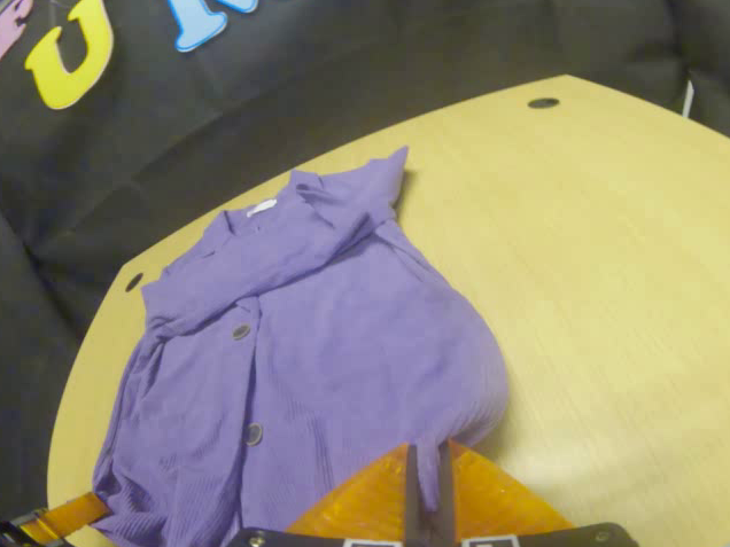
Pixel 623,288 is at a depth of 21.1 centimeters.
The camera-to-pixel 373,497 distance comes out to 9.8 centimeters.
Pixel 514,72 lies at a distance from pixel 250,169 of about 55.2 centimeters.
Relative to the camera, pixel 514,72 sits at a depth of 56.3 centimeters.
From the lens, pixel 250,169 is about 68.4 centimeters away.
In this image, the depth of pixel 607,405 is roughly 16.3 centimeters.
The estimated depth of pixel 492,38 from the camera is 51.5 centimeters.
